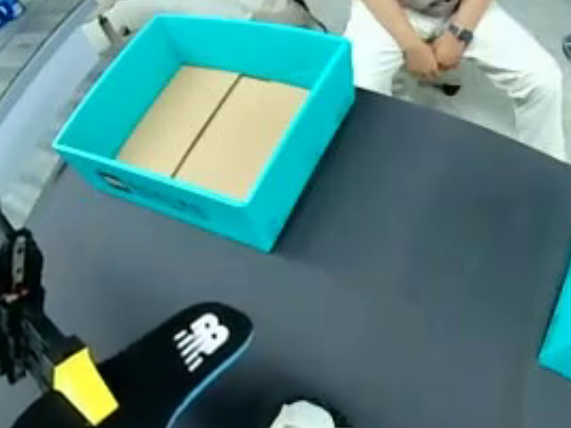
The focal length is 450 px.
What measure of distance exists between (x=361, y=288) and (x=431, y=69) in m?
0.784

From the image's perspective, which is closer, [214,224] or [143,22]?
[214,224]

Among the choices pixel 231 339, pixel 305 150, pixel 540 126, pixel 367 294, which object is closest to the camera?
pixel 231 339

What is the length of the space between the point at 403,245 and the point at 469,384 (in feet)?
0.684

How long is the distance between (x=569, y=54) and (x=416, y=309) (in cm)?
188.5

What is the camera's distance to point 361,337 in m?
0.555

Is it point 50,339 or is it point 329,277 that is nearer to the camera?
point 50,339

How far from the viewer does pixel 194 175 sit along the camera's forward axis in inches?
28.25

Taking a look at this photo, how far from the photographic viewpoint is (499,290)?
0.546 metres

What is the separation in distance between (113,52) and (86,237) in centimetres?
48.6

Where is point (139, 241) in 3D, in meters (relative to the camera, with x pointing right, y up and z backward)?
(-0.233, -0.035, -0.689)

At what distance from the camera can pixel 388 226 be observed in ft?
2.026

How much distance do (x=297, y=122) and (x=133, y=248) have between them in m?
0.329

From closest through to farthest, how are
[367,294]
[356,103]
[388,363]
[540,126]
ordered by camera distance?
[388,363] → [367,294] → [356,103] → [540,126]

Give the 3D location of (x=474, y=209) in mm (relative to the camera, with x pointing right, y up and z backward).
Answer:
(268, 14, -606)

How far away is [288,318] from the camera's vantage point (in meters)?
0.585

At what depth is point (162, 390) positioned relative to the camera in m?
0.258

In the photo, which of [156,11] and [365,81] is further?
[156,11]

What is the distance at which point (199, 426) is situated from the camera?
1.780ft

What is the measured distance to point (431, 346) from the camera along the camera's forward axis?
0.532m

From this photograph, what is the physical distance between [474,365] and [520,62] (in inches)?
36.56

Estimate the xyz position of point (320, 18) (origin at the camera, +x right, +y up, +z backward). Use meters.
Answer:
(0.135, 0.975, -2.059)

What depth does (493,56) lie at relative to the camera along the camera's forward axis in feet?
3.613
